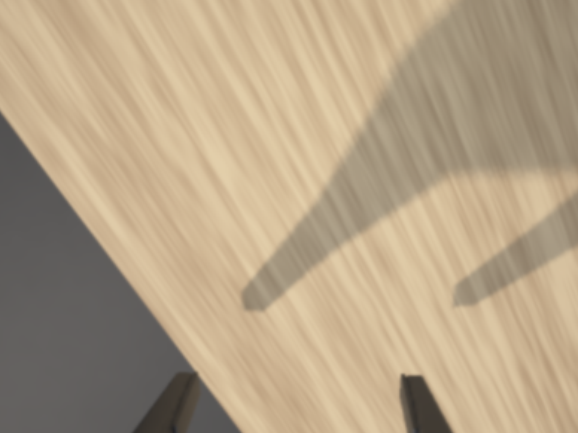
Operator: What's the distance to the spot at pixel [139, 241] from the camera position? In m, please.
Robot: Approx. 0.173 m
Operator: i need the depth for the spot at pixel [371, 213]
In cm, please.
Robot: Approx. 16.3 cm
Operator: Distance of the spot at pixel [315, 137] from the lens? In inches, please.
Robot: Approx. 6.0 in
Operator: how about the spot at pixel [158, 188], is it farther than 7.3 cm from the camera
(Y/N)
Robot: Y
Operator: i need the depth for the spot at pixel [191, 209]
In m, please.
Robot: Approx. 0.166 m
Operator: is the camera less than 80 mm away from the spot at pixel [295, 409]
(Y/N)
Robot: N
